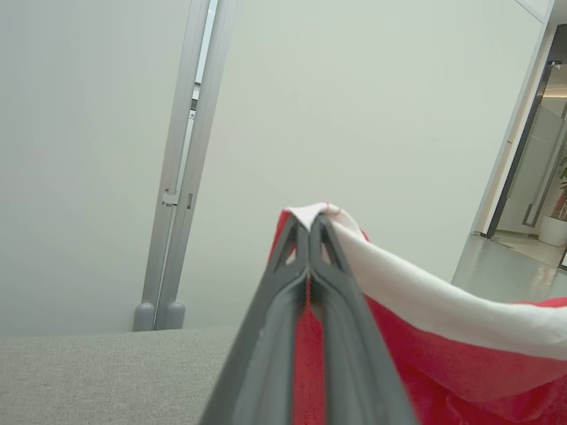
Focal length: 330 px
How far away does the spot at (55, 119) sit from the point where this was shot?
About 0.572m
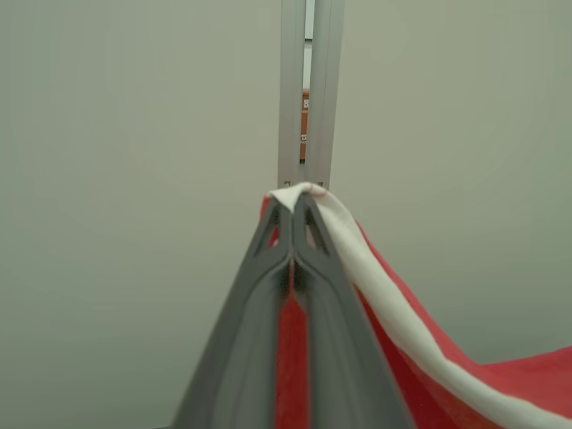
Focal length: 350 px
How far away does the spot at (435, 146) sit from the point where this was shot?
About 0.524m
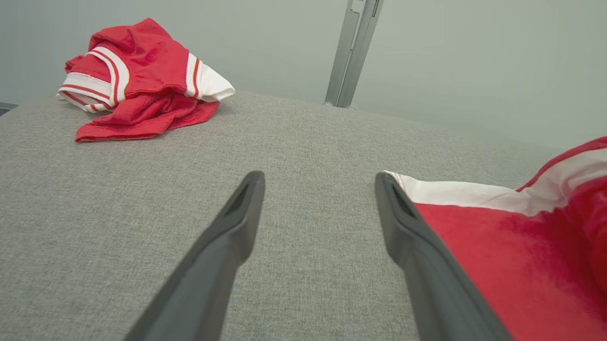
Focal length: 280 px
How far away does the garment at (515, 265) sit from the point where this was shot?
About 0.215m
